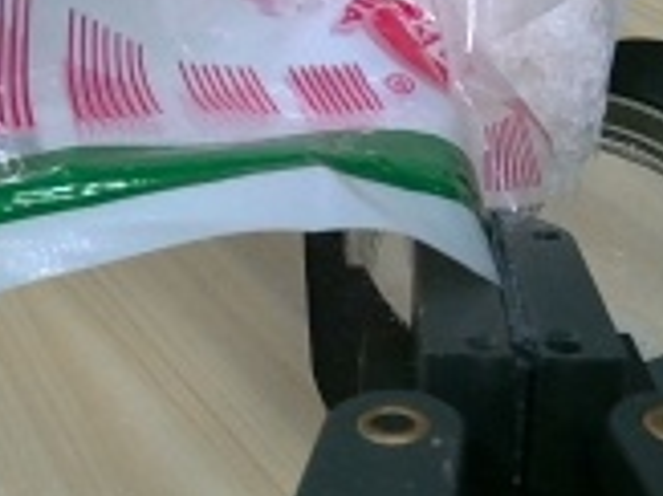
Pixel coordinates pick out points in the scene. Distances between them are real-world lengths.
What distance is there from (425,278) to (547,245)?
0.017 metres

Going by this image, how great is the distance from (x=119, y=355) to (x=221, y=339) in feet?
0.086

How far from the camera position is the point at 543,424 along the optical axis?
0.259ft

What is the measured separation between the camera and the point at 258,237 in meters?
0.248

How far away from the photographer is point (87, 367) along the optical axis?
0.228 metres

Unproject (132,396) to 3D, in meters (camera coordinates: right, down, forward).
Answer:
(-0.048, 0.036, 0.221)

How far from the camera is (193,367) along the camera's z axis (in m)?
0.223

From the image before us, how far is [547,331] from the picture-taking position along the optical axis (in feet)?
0.272

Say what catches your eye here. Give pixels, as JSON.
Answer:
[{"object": "green seal strip", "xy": [79, 180]}]

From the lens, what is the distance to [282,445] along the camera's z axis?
205 mm

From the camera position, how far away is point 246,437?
0.683 feet

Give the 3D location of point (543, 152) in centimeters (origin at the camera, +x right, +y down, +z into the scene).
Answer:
(2.9, -1.3, 11.9)

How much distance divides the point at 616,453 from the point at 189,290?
7.10 inches

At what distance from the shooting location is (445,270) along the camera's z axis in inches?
3.78

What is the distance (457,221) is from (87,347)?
156 mm
